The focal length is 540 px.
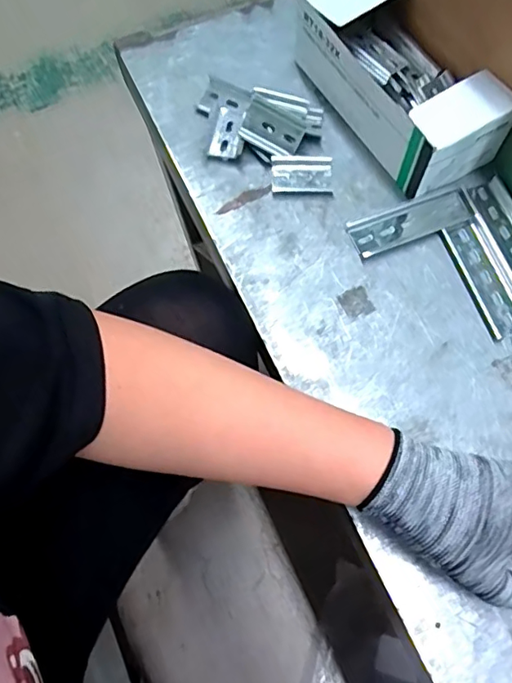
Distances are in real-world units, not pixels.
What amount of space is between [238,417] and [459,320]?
21.1cm

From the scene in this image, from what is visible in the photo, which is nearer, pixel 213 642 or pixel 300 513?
pixel 213 642

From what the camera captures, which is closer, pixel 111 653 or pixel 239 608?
pixel 111 653

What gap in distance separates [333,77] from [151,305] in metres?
0.253

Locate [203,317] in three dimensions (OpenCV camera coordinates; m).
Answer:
(-0.041, -0.018, 0.436)

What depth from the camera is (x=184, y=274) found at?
1.384ft

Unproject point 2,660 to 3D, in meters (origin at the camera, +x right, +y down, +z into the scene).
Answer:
(-0.095, 0.120, 0.203)

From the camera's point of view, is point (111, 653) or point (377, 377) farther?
point (111, 653)

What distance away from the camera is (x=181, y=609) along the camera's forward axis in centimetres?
72.1

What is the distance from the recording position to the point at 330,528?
75.4 cm

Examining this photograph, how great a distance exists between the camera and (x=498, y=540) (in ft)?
0.956

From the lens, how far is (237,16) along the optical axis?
0.545 meters

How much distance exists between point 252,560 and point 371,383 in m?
0.455

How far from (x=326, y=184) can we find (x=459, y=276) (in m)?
0.136

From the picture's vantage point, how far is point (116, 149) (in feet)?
3.657

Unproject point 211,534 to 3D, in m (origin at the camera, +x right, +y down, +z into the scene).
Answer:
(-0.063, 0.276, 0.762)

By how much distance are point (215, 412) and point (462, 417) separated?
193 millimetres

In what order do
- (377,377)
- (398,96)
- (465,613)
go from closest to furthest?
1. (465,613)
2. (377,377)
3. (398,96)

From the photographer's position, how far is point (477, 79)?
0.420m

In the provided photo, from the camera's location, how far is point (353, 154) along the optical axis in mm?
474

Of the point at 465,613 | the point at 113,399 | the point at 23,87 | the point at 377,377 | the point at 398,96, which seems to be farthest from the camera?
the point at 23,87

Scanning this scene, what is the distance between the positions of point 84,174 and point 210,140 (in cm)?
75.1

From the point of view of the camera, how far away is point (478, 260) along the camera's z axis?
436 mm
